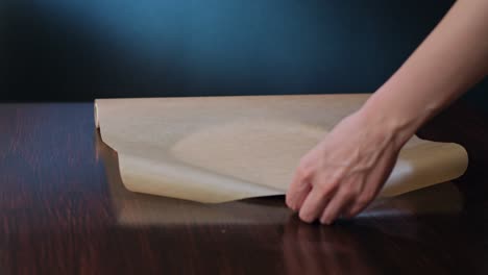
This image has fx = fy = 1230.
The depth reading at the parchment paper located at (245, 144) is 1.4 m.
